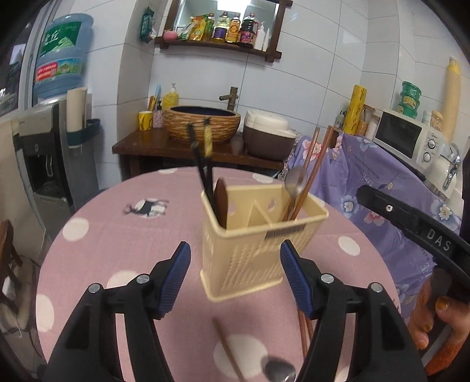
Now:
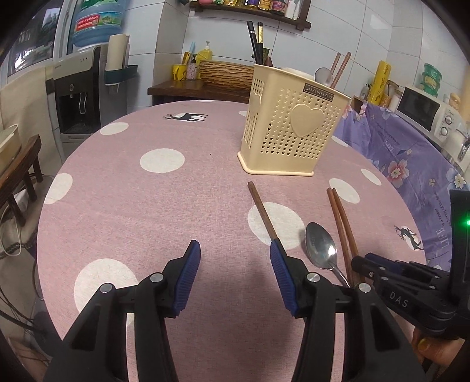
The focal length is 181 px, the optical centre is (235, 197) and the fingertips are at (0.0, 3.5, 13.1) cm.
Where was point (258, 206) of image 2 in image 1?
[223, 342]
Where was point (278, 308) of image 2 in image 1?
out of view
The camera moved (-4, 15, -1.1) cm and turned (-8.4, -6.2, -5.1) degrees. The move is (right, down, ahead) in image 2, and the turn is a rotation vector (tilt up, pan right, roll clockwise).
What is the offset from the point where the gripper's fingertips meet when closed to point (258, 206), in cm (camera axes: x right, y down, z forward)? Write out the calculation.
In image 1: (223, 342)
Lens distortion: too large to triangulate
Depth ~ 21.4 cm
Right of the camera = (x - centre x) * depth / focal length = (258 - 235) * 21.4 / 181 = 2.7 cm
Down from the camera = (y - centre y) * depth / focal length = (206 - 197) * 21.4 / 181 = 1.1 cm
Offset = (right, down, depth) - fingertips = (2.7, 1.1, 21.4) - (0.0, 3.5, 13.1) = (2.7, -2.4, 8.3) cm
Would closing now pinch that exact spot? no
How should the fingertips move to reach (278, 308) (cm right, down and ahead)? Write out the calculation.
In image 1: out of view, so can't triangulate
Depth ~ 13.1 cm
Right of the camera ~ 3.7 cm
Down from the camera ~ 9.6 cm
Offset = (right, down, depth) - fingertips = (3.7, 9.6, 13.1) - (0.0, 3.5, 13.1) = (3.7, 6.1, 0.0) cm
Would closing now pinch that exact spot? no
